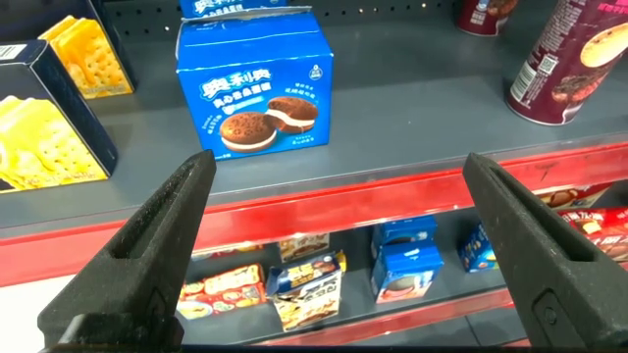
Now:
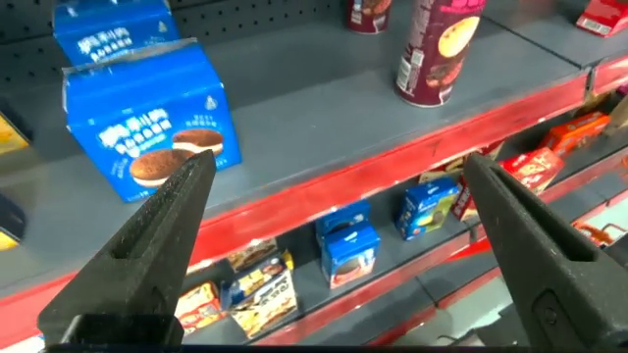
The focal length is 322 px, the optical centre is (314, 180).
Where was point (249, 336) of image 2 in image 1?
[284, 329]
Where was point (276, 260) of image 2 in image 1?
[329, 258]
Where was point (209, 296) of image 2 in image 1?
[255, 278]
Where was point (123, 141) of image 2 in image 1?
[222, 96]
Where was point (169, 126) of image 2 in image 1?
[269, 88]
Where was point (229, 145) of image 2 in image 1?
[320, 123]
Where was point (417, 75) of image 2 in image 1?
[542, 84]
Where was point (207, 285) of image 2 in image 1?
[255, 267]
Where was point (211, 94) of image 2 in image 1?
[318, 63]
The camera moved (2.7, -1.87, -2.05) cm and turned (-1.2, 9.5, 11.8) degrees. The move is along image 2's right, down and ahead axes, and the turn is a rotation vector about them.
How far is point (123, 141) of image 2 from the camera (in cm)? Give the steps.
Same point in image 1: (222, 96)
Lens distortion: small
Without the rotation = (222, 96) rotated by (1.2, -9.5, -11.8) degrees = (143, 111)
Shift in y = 111 - 141 = -30 px
Pixels from centre = 111 - 180 = -69 px
Depth = (focal length * move down - pixels from centre * move ahead) / shift = (322 * (-1.87) - (-69) * (-2.05)) / (-30) = (-602.14 - 141.45) / (-30) = -743.59 / (-30) = 24.8 cm
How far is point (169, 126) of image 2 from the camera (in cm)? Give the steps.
Same point in image 1: (269, 88)
Lens distortion: small
Without the rotation = (269, 88) rotated by (1.2, -9.5, -11.8) degrees = (193, 94)
Shift in y = 94 - 126 = -32 px
Pixels from centre = 94 - 180 = -86 px
Depth = (focal length * move down - pixels from centre * move ahead) / shift = (322 * (-1.87) - (-86) * (-2.05)) / (-32) = (-602.14 - 176.3) / (-32) = -778.44 / (-32) = 24.3 cm
